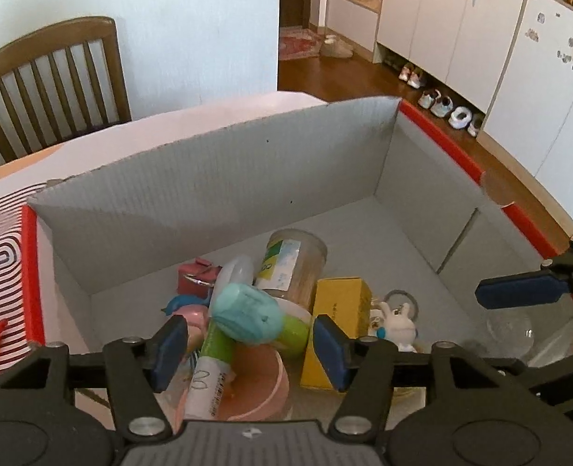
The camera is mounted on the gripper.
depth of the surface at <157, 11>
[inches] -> About 32.0 in
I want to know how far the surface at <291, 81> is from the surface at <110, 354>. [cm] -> About 219.0 cm
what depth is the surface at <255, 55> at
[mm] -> About 1086 mm
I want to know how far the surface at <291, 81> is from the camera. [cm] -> About 204.7 cm
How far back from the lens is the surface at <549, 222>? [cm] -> About 143.2 cm
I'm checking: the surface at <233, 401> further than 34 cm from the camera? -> No
